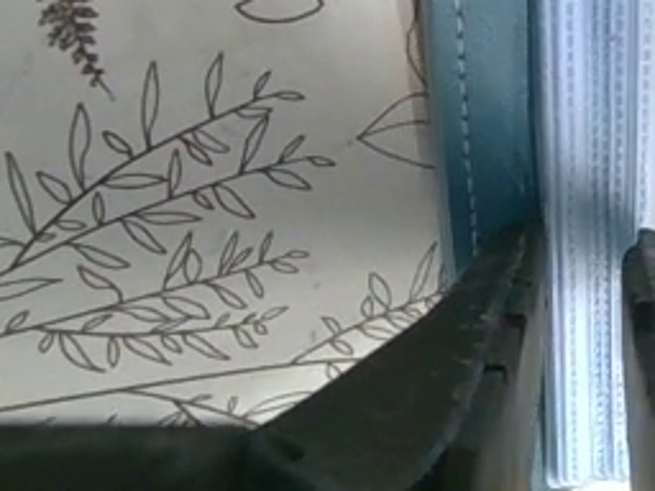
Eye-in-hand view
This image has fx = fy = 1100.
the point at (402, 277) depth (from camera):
14.9 centimetres
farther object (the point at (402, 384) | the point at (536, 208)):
The point at (536, 208)
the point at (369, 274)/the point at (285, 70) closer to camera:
The point at (285, 70)
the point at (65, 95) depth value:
11.8 centimetres
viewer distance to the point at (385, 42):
12.8 centimetres
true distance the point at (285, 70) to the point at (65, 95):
2.3 centimetres
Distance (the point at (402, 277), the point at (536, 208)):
2.0 centimetres
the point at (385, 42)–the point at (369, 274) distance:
3.3 centimetres
